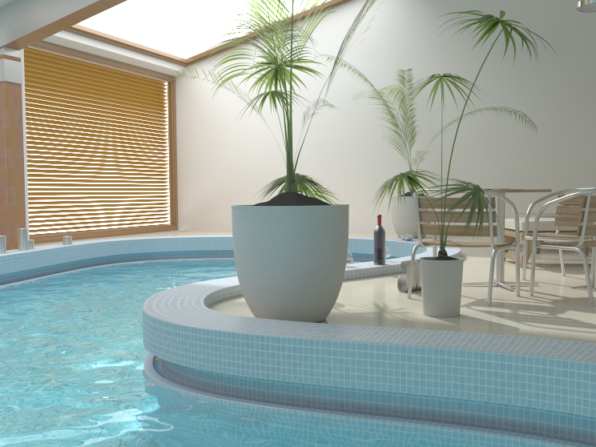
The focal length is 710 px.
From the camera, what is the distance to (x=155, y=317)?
3629 millimetres

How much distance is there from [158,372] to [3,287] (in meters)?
4.33

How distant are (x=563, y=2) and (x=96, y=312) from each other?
8.84 meters

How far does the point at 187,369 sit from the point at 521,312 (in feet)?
6.54

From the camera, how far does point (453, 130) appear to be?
466 inches

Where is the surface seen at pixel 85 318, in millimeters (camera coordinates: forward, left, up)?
(5526, 1679, -749)

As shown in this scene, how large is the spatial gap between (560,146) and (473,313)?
25.8 ft

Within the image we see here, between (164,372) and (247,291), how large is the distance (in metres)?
0.63

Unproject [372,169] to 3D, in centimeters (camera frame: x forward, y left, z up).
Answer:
(1237, -129, 93)

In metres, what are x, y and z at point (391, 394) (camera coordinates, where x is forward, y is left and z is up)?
(3.09, -0.40, -0.74)

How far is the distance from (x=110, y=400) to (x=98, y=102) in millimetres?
9509

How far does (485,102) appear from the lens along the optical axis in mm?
11616

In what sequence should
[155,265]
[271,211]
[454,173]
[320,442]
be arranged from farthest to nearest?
[454,173]
[155,265]
[271,211]
[320,442]

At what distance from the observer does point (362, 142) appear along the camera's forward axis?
12.4 metres

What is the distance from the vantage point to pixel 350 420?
302cm

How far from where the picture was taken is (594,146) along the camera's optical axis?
11043mm

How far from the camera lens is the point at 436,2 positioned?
38.9 ft

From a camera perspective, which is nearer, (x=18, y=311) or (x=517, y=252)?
(x=517, y=252)

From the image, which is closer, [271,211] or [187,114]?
[271,211]

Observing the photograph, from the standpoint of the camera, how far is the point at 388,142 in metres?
12.3

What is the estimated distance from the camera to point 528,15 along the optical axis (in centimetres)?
1132

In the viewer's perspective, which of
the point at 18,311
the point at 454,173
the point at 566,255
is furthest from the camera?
the point at 454,173

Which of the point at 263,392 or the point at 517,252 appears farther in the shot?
the point at 517,252
